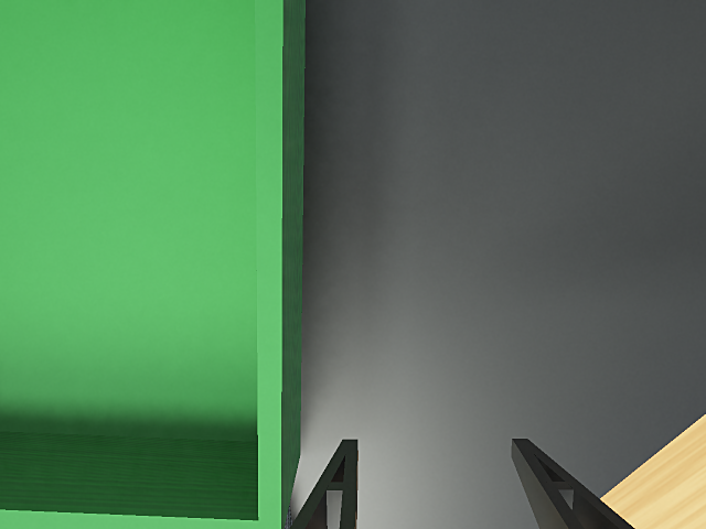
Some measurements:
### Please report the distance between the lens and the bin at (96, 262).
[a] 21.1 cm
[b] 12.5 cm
[a] 21.1 cm

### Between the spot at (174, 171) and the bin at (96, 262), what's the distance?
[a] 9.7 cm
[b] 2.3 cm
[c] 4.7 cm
[c] 4.7 cm

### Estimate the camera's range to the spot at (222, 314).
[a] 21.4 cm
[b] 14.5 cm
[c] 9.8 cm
[a] 21.4 cm

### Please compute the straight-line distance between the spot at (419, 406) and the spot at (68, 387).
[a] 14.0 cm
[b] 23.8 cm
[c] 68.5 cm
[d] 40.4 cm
[a] 14.0 cm

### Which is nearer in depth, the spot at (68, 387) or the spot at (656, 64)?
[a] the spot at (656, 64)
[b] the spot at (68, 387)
[a] the spot at (656, 64)

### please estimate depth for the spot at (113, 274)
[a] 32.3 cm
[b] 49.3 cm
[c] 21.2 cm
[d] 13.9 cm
[c] 21.2 cm

